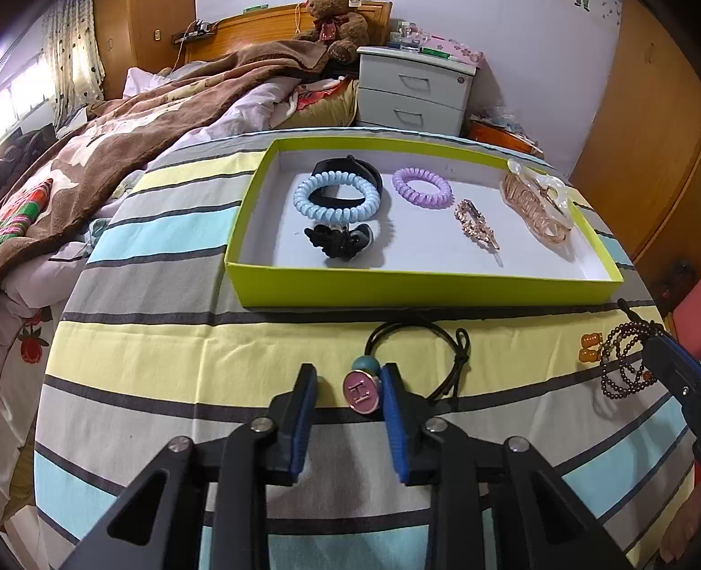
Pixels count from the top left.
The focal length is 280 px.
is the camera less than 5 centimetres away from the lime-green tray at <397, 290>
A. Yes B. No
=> B
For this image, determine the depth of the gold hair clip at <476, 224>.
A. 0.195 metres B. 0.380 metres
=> A
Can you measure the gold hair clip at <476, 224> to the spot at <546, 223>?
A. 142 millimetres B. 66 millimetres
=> B
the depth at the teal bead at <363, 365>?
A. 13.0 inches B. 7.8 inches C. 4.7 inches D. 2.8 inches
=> C
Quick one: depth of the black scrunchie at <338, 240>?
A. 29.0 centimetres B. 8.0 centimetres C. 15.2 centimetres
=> C
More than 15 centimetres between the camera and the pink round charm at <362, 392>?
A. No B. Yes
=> A
